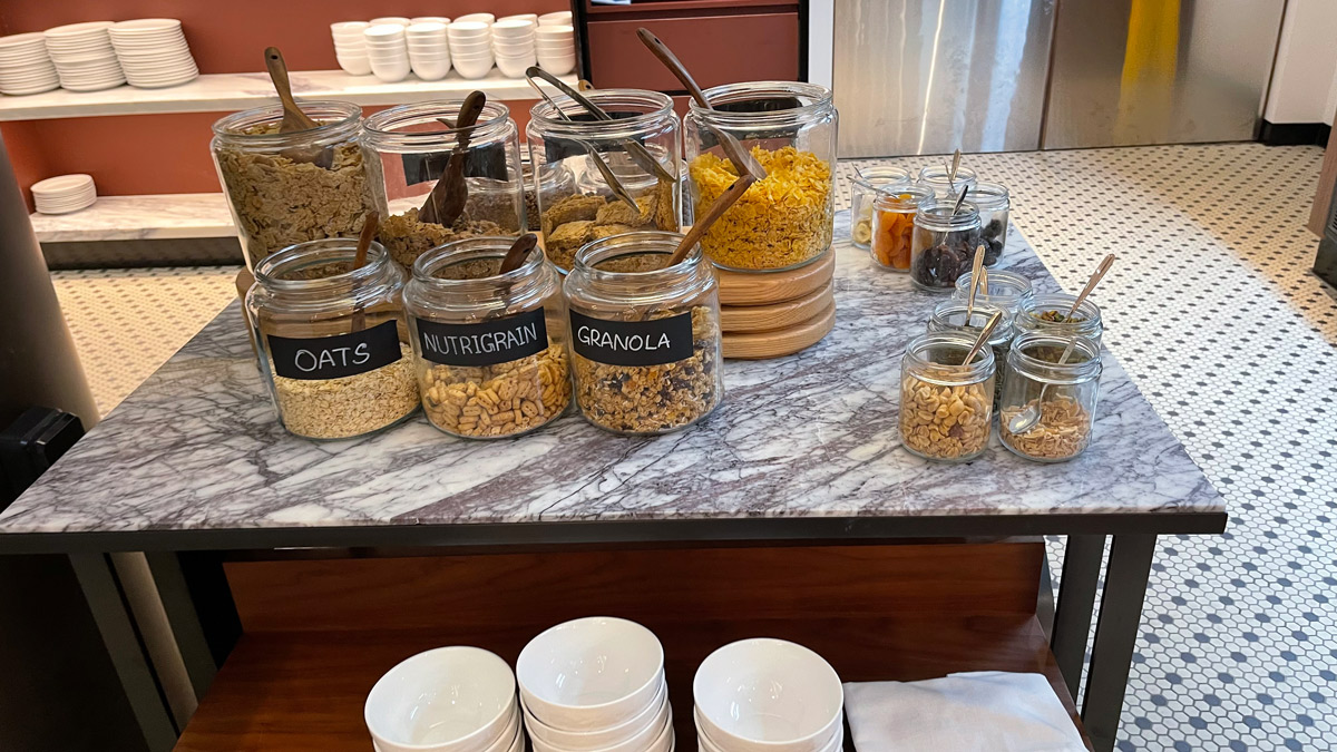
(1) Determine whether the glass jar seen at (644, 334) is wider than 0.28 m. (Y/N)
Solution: N
